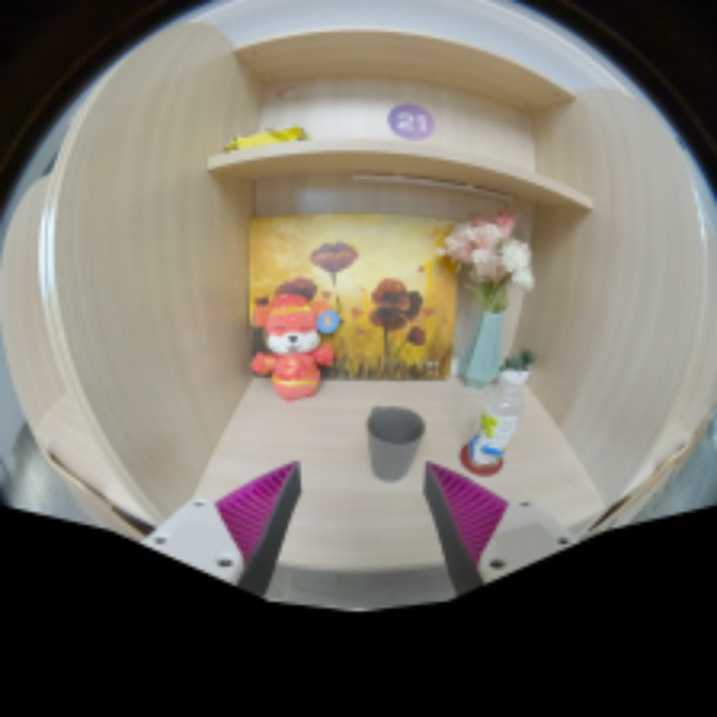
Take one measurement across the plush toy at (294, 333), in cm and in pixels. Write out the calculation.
Actual span ≈ 21.9 cm
Edge pixels: (290, 398), (297, 296)
Span in the image = √((297 − 290)² + (398 − 296)²) = 102 px
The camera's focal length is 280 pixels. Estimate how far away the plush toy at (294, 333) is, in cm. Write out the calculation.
Distance = focal length × actual span / span in the image = 280 × 21.9 / 102 = 60.1 cm
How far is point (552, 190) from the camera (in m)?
0.35
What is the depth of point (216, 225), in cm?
43.0
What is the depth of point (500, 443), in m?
0.40
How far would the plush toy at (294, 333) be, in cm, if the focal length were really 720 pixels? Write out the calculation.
Distance = focal length × actual span / span in the image = 720 × 21.9 / 102 = 154.6 cm
